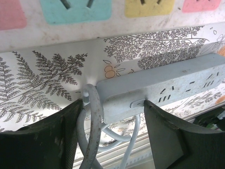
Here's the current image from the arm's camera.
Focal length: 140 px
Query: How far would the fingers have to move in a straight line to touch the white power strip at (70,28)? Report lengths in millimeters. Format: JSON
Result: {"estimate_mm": 94}
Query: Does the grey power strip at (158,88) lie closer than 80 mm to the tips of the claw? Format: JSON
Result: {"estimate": true}
